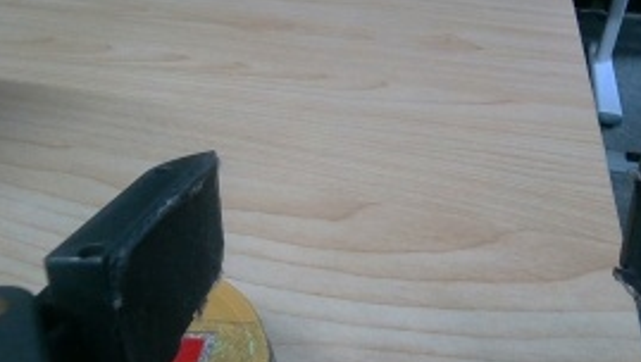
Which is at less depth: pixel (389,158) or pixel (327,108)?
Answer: Pixel (389,158)
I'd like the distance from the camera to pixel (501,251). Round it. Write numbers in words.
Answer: Eighteen centimetres
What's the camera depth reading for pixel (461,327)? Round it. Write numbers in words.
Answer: Fifteen centimetres
